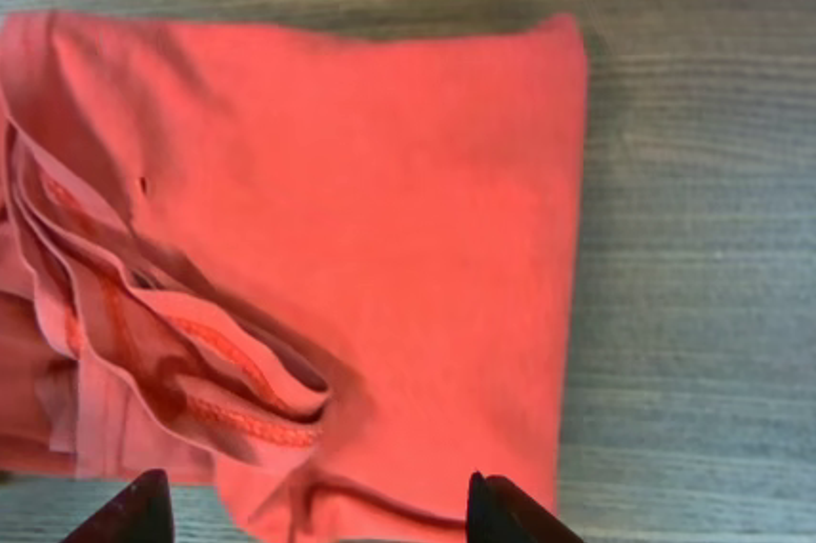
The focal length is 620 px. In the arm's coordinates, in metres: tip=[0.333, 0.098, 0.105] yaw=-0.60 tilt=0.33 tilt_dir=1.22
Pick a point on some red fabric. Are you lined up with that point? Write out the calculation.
Red fabric: at (130, 246)
Where the gripper would land: (359, 365)
Error right in the image ≈ -0.067 m
Error up in the image ≈ 0.033 m
Image right, in the arm's axes = (cos(yaw), sin(yaw)) = (cos(-0.60), sin(-0.60)) = (0.825, -0.565)
Image up, in the arm's axes = (-sin(yaw), cos(yaw)) = (0.565, 0.825)
Move = error right * image right + error up * image up = -0.067 * (0.825, -0.565) + 0.033 * (0.565, 0.825) = (-0.037, 0.065) m
Goal = tip + move = (0.333, 0.098) + (-0.037, 0.065) = (0.296, 0.163) m
Length of the move = sqrt((-0.037)^2 + 0.065^2) = 0.075 m
Lined up (within 0.02 m)? 0.075 >= 0.02, so no
